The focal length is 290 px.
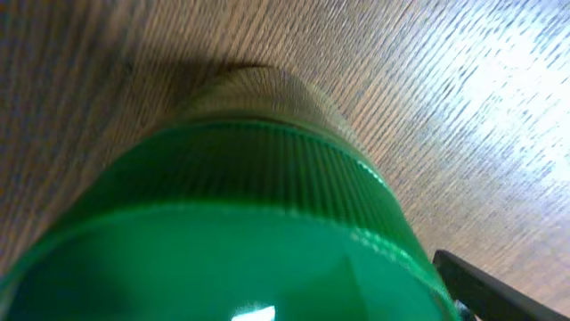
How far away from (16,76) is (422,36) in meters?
0.145

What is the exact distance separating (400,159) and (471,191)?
1.51 inches

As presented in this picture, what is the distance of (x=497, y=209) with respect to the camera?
13.2cm

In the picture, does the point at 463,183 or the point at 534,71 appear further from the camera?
the point at 463,183

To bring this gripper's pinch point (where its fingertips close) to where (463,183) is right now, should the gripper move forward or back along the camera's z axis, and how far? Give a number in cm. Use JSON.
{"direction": "forward", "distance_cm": 3.1}

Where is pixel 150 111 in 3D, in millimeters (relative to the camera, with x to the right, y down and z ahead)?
(-50, -18, 110)

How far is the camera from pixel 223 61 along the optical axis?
102 mm

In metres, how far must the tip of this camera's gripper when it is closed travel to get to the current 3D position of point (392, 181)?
0.062

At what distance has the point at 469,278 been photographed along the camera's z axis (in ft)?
0.237

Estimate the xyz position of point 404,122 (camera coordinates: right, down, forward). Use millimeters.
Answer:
(48, -14, 113)

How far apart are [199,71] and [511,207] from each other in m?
0.148

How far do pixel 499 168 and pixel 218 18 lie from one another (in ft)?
0.418

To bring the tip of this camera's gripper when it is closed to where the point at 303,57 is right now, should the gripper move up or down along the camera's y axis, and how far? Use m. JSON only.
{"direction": "up", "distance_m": 0.071}

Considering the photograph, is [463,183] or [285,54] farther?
[463,183]

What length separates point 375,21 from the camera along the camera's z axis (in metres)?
0.097

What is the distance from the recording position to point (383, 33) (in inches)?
3.89

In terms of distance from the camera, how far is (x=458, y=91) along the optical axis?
10.8 centimetres

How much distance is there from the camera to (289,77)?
3.86 inches

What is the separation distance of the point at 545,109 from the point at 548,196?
1.74 inches

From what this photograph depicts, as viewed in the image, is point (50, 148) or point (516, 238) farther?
point (516, 238)

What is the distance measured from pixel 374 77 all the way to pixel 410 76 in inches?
0.52

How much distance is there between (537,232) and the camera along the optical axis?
0.453ft

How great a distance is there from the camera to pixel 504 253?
5.65 inches

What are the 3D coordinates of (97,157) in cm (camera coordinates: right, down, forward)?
(-7.6, -0.1, 11.8)

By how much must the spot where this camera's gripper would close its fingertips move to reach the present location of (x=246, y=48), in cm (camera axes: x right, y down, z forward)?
(-1.2, -7.3, 0.6)
